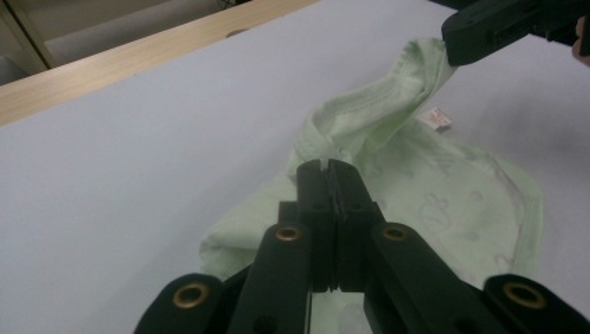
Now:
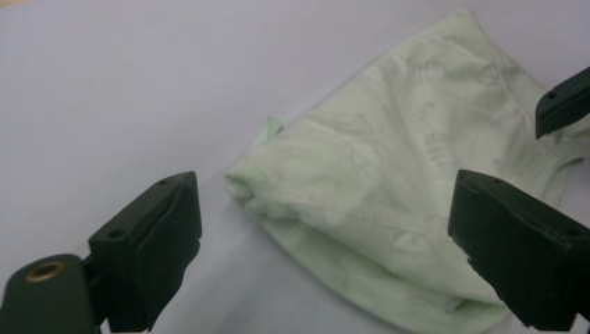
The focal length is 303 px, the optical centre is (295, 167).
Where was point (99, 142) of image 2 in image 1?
[108, 263]
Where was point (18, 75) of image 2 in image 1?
[33, 194]
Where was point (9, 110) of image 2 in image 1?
[24, 234]
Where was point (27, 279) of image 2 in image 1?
on the gripper
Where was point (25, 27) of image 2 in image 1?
[39, 140]
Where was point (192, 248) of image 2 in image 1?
on the gripper
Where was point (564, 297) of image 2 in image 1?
on the gripper
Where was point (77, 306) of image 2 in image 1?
on the gripper
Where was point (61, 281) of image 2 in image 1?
on the gripper
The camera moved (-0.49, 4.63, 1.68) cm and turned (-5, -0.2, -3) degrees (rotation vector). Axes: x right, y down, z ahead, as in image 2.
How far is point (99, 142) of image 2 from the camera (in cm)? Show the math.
Same point in image 1: (108, 263)
Lens distortion: small
Corrected for the turn = (108, 263) rotated by (5, 0.2, 3) degrees = (110, 225)
Shift in y = 225 - 142 = 83 px
Pixels from centre = 225 - 167 = 58 px
Depth = (focal length × move down - pixels from centre × move ahead) / shift = (303 × 4.63 - 58 × 1.68) / 83 = (1402.89 - 97.44) / 83 = 1305.45 / 83 = 15.7 cm
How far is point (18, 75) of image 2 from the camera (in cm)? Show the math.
Same point in image 1: (33, 194)
Lens distortion: small
Corrected for the turn = (33, 194) rotated by (5, 0.2, 3) degrees = (35, 154)
Shift in y = 154 - 75 = 79 px
Pixels from centre = 154 - 167 = -13 px
Depth = (focal length × move down - pixels from centre × move ahead) / shift = (303 × 4.63 - (-13) × 1.68) / 79 = (1402.89 - (-21.84)) / 79 = 1424.73 / 79 = 18.0 cm
